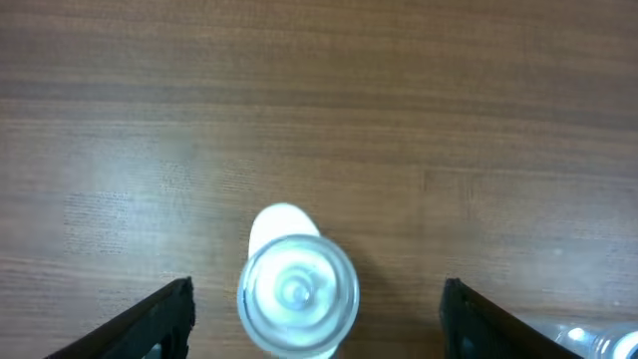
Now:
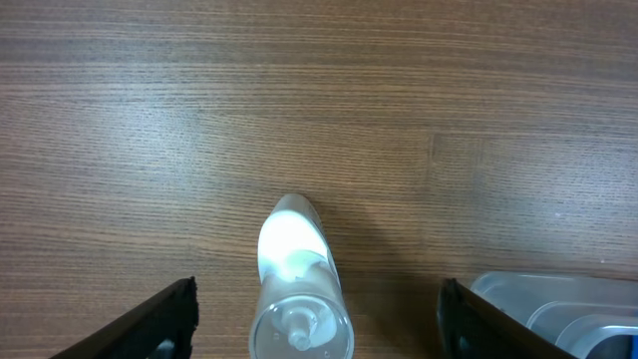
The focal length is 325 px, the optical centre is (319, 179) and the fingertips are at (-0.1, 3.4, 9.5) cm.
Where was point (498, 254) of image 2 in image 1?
[505, 295]
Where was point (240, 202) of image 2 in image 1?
[230, 237]
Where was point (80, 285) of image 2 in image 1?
[36, 332]
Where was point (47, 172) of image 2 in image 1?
[30, 202]
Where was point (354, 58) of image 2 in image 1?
[344, 102]
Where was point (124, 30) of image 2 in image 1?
[134, 76]
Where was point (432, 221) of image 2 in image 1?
[430, 258]
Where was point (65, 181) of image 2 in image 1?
[47, 212]
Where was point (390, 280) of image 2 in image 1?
[391, 326]
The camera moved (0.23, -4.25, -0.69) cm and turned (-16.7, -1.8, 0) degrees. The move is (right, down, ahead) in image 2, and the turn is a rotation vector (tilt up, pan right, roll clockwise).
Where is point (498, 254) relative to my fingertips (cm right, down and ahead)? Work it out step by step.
Same point in image 1: (505, 295)
Lens distortion: small
Without the rotation = (505, 295) rotated by (16.7, 1.8, 0) degrees = (508, 197)
Disparity in y = 197 - 254 = -57 px
Pixels from centre = 197 - 179 = 18 px
Depth = (focal length * move down - pixels from centre * move ahead) / disparity = (325 * (-4.25) - 18 * (-0.69)) / (-57) = (-1381.25 - (-12.42)) / (-57) = -1368.83 / (-57) = 24.0 cm
Right of the camera ≈ 13.4 cm
Down from the camera ≈ 5.6 cm
Offset = (right, down, depth) - fingertips = (13.4, 5.6, 24.0) - (-0.1, 3.4, 9.5) = (13.5, 2.2, 14.5) cm
Between the fingers? no
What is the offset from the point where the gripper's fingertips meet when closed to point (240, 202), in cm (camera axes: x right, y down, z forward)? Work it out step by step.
Same point in image 1: (230, 237)
Lens distortion: small
Without the rotation = (230, 237) rotated by (16.7, 1.8, 0) degrees = (242, 141)
Disparity in y = 141 - 202 = -61 px
Pixels from centre = 141 - 179 = -38 px
Depth = (focal length * move down - pixels from centre * move ahead) / disparity = (325 * (-4.25) - (-38) * (-0.69)) / (-61) = (-1381.25 - 26.22) / (-61) = -1407.47 / (-61) = 23.1 cm
Right of the camera = (x - centre x) * depth / focal length = (240 - 319) * 23.1 / 325 = -5.6 cm
Down from the camera = (y - centre y) * depth / focal length = (202 - 179) * 23.1 / 325 = 1.6 cm
Offset = (right, down, depth) - fingertips = (-5.6, 1.6, 23.1) - (-0.1, 3.4, 9.5) = (-5.5, -1.8, 13.6) cm
Between the fingers? no
